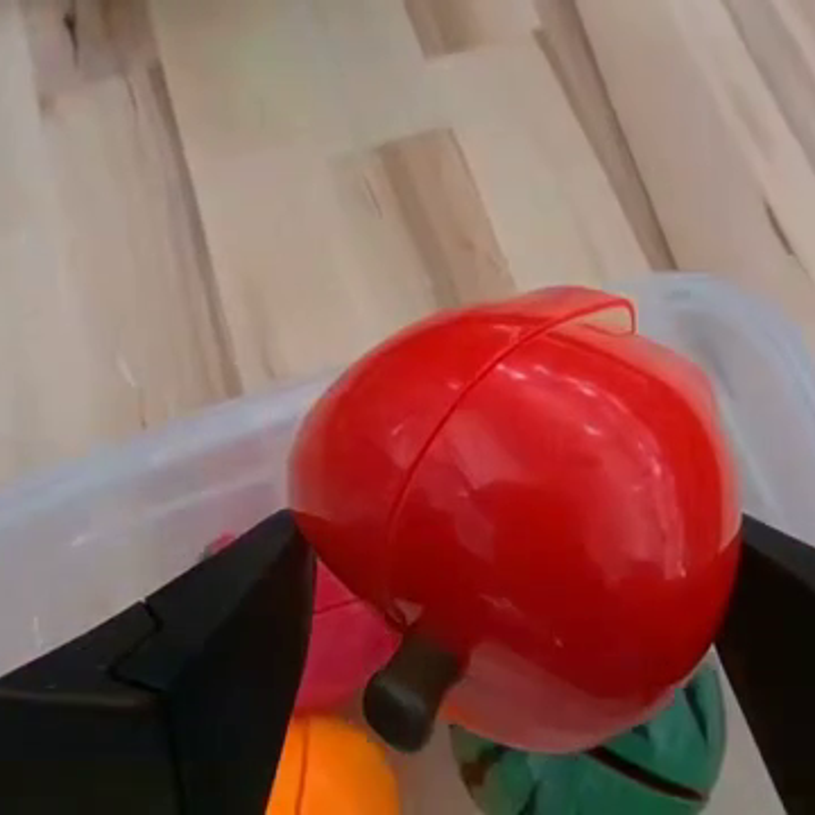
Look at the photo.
the red fruit at 512,510 depth: 7.7 centimetres.
grip width for the red fruit at 512,510: 4.6 centimetres.
